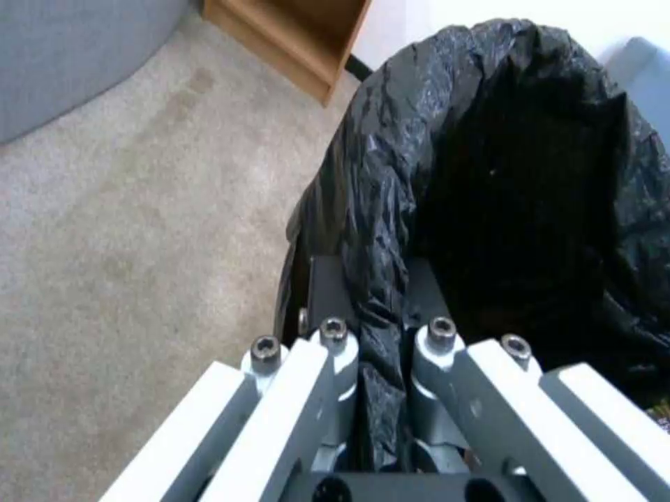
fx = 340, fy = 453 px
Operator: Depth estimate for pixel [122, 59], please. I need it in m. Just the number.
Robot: 0.614
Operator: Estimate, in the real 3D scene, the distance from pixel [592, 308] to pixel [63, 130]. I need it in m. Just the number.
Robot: 0.684
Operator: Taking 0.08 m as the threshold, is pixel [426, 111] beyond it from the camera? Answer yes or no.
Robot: Yes
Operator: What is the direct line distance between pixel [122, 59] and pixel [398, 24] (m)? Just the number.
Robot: 0.905
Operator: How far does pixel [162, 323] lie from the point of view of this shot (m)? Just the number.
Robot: 0.453
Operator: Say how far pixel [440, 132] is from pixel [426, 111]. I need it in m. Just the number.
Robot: 0.009
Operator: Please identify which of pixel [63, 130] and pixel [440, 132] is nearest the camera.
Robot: pixel [440, 132]
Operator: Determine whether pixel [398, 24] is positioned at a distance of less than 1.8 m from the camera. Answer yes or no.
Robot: Yes
